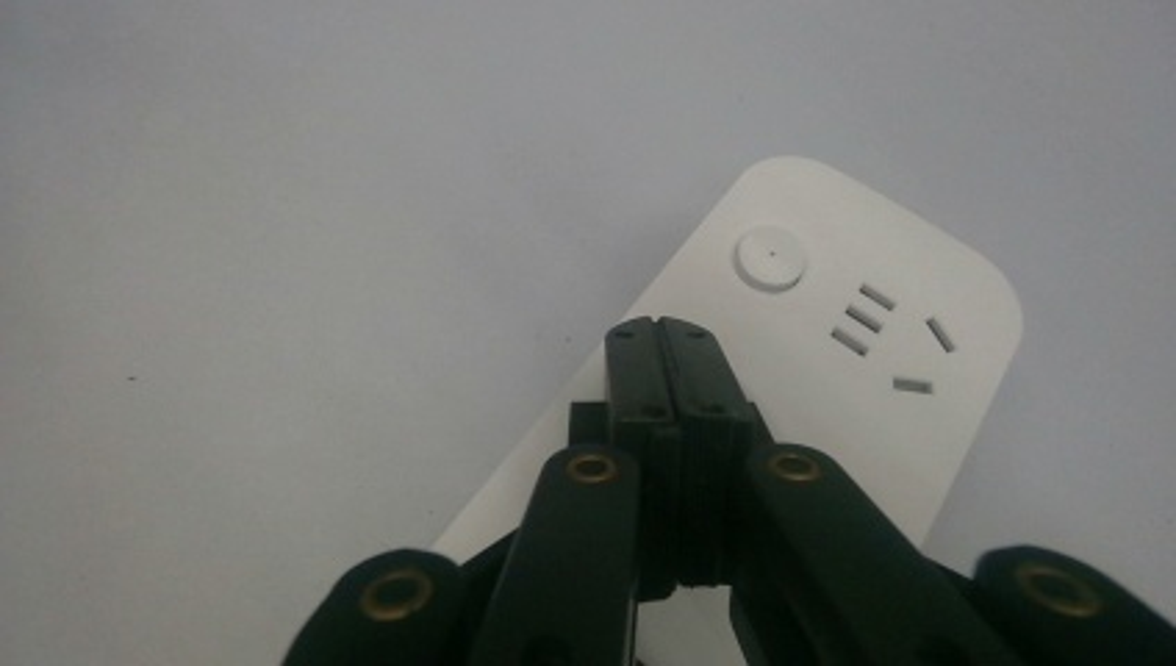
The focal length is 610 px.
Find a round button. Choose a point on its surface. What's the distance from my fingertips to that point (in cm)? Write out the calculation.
Where the fingertips would meet: pixel (634, 367), depth ~ 11.2 cm
Round button: pixel (769, 259), depth ~ 12.5 cm
Ahead = object depth - fingertip depth = 12.5 - 11.2 = 1.3 cm
Right of the fingertips ~ 2.9 cm
Down from the fingertips ~ -2.2 cm
Total distance = sqrt(ahead**2 + right**2 + down**2) = sqrt(1.3**2 + 2.9**2 + (-2.2)**2) = 3.9 cm
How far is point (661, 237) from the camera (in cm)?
16.6
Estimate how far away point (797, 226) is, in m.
0.130
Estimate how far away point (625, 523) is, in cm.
5.8
